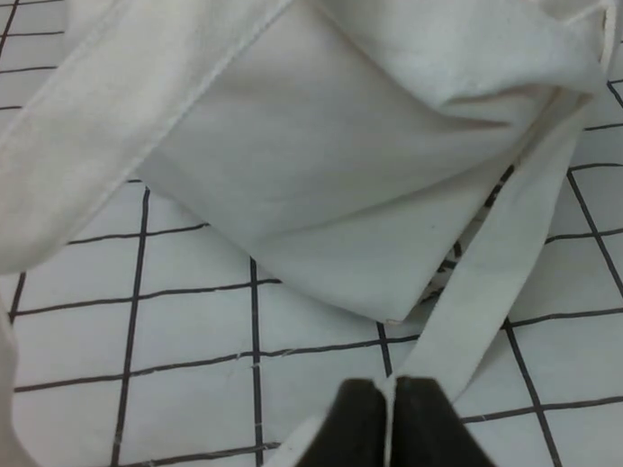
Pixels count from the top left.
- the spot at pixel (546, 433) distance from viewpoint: 26.4 centimeters.
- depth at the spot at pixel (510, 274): 27.9 centimeters.
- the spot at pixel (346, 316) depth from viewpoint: 31.0 centimeters.
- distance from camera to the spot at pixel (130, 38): 16.3 centimeters.
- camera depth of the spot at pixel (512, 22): 19.7 centimeters.
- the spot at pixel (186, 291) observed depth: 32.7 centimeters.
